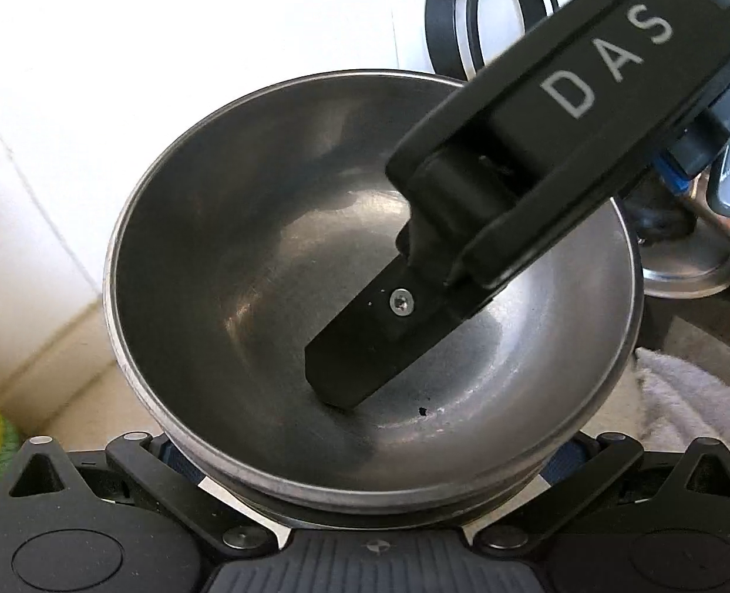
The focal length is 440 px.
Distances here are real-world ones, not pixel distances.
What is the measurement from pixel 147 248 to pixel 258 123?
4.7 centimetres

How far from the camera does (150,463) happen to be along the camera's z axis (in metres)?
0.078

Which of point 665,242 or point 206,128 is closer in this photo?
point 206,128

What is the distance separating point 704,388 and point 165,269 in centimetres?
25.3

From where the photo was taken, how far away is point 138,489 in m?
0.073

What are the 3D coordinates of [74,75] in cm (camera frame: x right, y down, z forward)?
(-18.3, -13.8, 20.8)

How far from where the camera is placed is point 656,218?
0.254 m

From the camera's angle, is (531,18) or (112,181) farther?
(531,18)

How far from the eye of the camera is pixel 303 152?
13.4 centimetres

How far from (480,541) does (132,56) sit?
31.0 cm

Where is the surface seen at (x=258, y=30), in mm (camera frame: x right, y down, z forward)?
(-81, -198, 284)

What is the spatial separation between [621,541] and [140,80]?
0.324 metres

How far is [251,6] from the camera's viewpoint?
0.879 ft

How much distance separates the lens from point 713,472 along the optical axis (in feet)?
0.214

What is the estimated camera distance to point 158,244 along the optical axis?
108mm

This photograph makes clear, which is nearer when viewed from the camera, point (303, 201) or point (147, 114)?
point (303, 201)

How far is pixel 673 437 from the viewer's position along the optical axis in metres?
0.174
